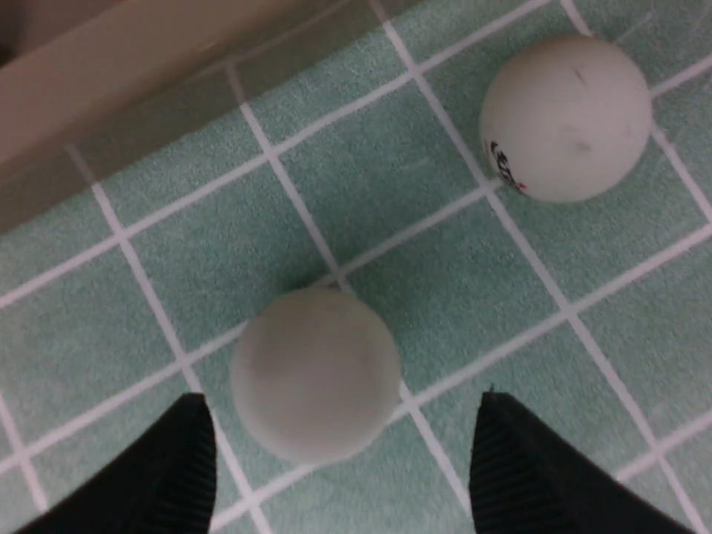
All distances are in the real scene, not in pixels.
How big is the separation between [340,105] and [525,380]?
0.320ft

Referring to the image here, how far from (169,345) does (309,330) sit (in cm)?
4.2

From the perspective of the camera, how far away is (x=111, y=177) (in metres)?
0.199

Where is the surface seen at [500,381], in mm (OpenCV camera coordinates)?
(40, 32, 189)

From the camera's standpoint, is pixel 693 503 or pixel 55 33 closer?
pixel 693 503

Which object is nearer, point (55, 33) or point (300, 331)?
point (300, 331)

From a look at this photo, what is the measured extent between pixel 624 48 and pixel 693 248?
64 millimetres

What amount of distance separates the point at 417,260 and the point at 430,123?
0.140ft

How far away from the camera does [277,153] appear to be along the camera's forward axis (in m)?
0.201

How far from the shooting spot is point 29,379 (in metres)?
0.187

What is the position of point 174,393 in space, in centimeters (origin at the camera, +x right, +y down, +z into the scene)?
(-5.1, 3.6, 18.7)

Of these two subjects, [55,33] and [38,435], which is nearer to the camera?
[38,435]

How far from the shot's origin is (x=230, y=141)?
0.202 m

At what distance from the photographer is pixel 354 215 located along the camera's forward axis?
0.649 ft

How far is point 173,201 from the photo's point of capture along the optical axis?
7.79 inches

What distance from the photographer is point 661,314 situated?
0.193 meters

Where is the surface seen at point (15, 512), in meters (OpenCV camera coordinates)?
(-0.093, 0.067, 0.180)

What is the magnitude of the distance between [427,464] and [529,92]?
0.101m

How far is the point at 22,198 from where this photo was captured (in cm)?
17.9

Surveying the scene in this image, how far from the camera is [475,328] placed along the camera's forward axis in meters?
0.192

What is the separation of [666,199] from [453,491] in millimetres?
104
